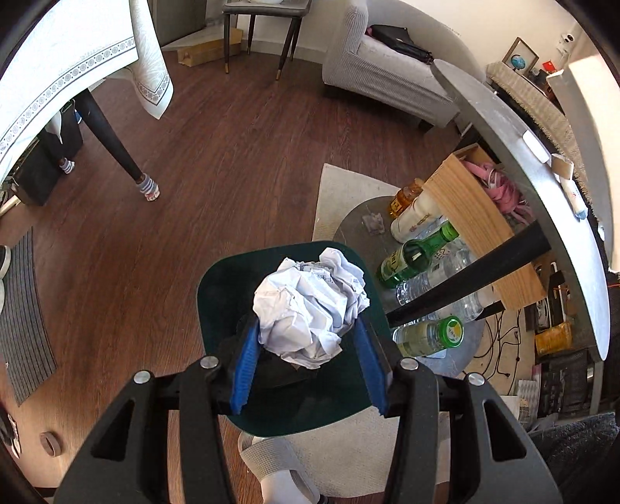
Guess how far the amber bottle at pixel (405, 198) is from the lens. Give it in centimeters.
Looks like 50.2 centimeters.
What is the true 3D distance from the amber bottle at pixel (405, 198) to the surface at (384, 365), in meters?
Looks like 0.499 meters.
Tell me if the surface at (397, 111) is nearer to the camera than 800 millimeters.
no
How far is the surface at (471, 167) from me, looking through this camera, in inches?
Approximately 10.6 inches.
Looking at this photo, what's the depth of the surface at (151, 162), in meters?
Depth: 0.631 meters.
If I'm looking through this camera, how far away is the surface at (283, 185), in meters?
0.695 meters from the camera.
